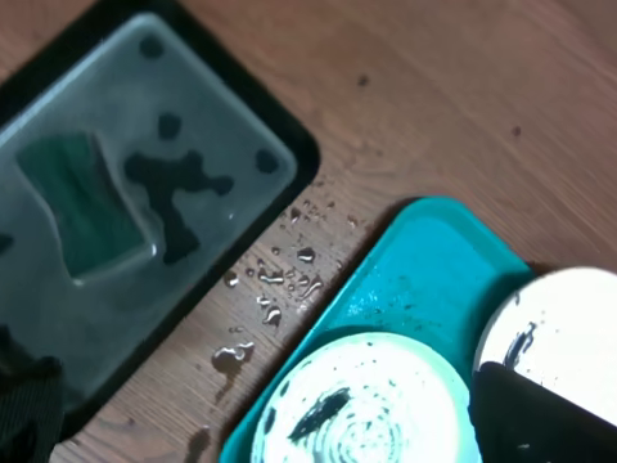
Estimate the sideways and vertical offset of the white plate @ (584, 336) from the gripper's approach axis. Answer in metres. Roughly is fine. 0.28 to the right, then 0.17 down
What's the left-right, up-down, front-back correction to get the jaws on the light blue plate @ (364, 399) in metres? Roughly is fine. 0.08 to the right, then 0.19 down, then 0.17 forward
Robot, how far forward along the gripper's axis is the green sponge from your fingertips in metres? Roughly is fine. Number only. 0.20
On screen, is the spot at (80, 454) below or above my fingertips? below
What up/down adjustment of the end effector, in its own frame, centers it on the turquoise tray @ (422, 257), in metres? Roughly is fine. 0.10 down
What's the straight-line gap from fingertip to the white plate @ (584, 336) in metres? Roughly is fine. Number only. 0.39
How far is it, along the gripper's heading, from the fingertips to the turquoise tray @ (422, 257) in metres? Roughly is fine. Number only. 0.24
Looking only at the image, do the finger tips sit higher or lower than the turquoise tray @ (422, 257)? lower
